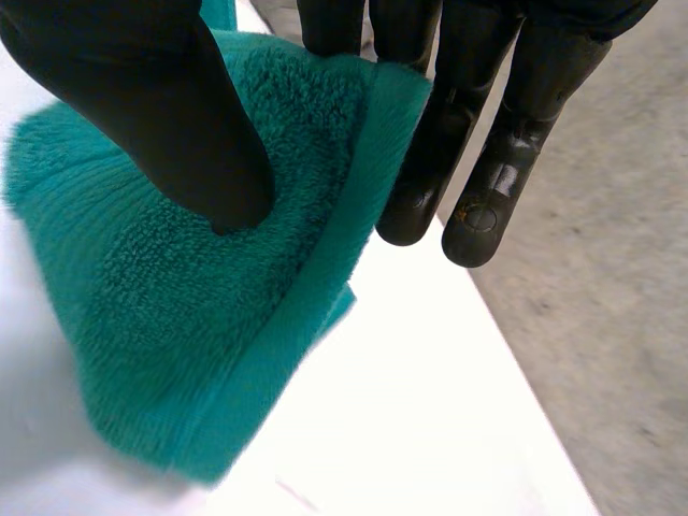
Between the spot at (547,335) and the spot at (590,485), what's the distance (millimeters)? 215 mm
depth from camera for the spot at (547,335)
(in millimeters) 626 mm
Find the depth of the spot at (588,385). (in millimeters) 597 mm
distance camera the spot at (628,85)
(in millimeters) 566 mm
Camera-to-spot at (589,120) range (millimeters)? 592 mm
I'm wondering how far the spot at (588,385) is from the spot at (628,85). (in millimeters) 417 mm
